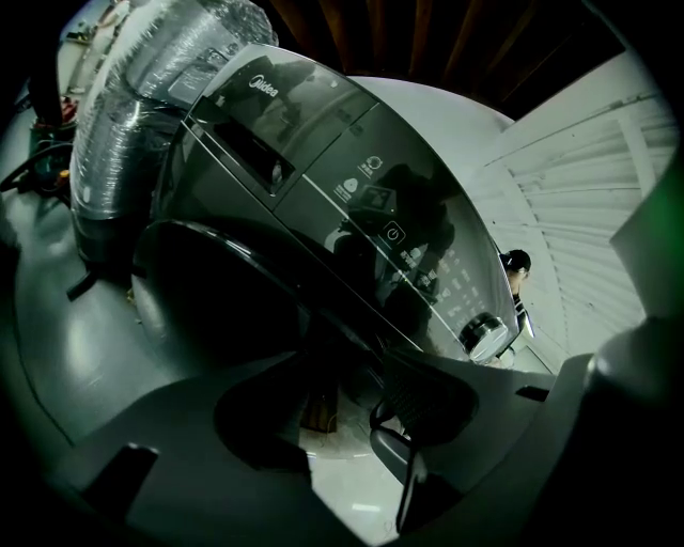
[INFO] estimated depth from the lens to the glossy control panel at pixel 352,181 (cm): 11.5
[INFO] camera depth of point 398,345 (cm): 16.9
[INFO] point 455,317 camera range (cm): 15.4
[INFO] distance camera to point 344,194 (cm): 11.9
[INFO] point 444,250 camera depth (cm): 12.8
